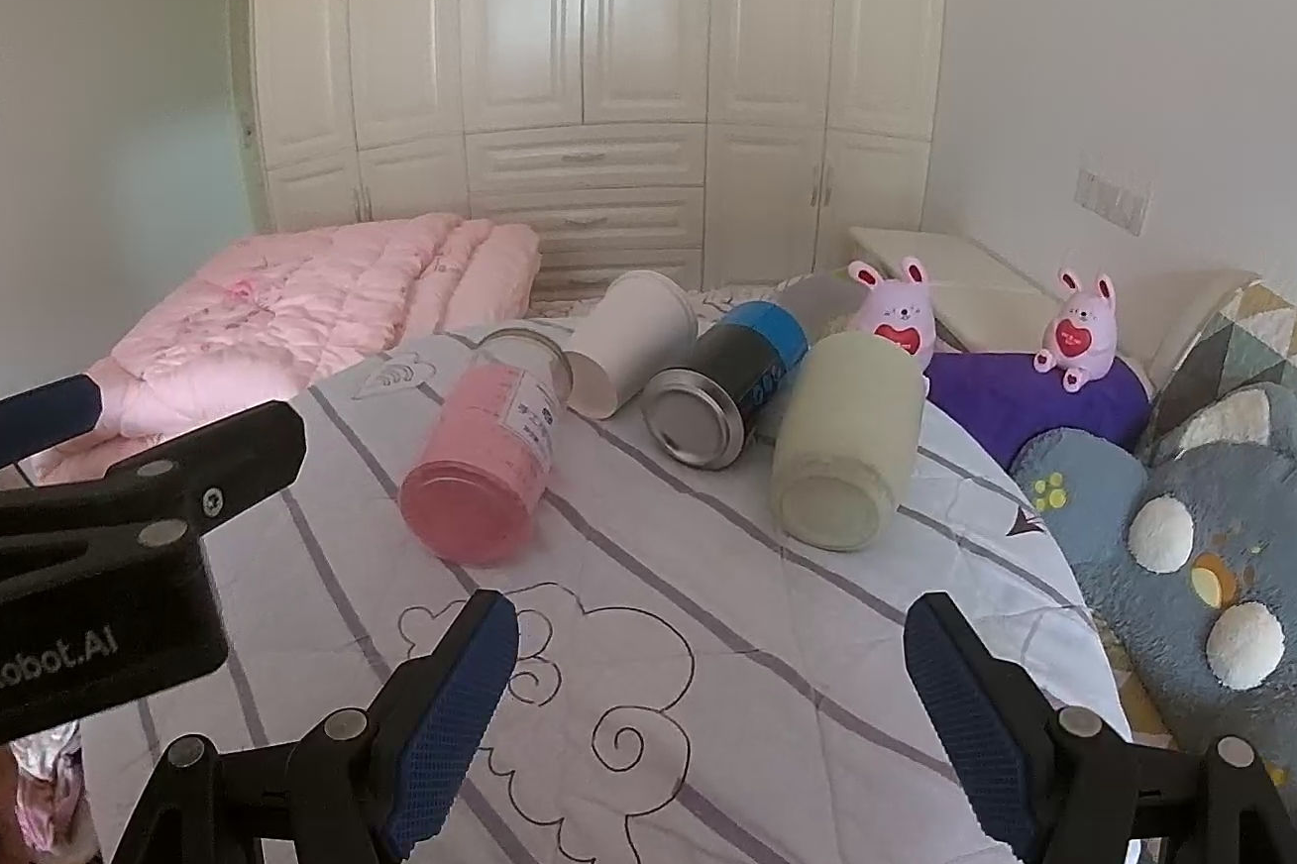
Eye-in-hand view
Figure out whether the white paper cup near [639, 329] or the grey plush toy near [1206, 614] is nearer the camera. white paper cup
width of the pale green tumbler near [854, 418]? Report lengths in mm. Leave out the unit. 67
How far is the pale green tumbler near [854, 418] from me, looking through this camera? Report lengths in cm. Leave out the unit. 28.5
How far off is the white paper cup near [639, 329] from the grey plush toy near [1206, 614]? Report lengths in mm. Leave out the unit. 640
